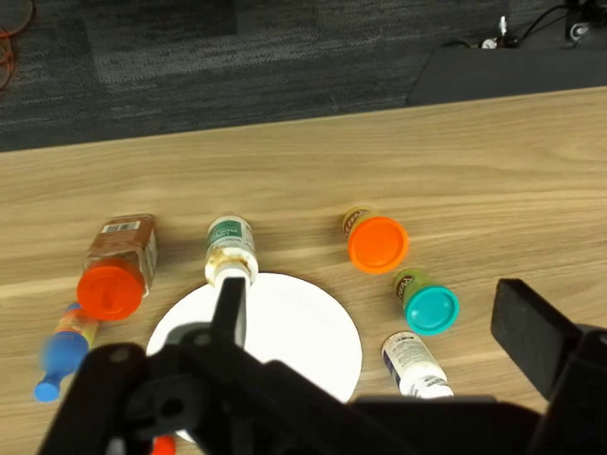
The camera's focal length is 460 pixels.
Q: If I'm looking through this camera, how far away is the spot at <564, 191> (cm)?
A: 46.9 centimetres
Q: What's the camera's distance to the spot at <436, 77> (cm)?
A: 134.6 centimetres
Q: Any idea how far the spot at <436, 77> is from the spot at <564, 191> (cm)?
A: 97.0 centimetres
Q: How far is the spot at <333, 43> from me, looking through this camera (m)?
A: 1.412 metres
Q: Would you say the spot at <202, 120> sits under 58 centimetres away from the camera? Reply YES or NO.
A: NO
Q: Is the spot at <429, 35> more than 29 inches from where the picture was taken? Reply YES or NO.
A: YES
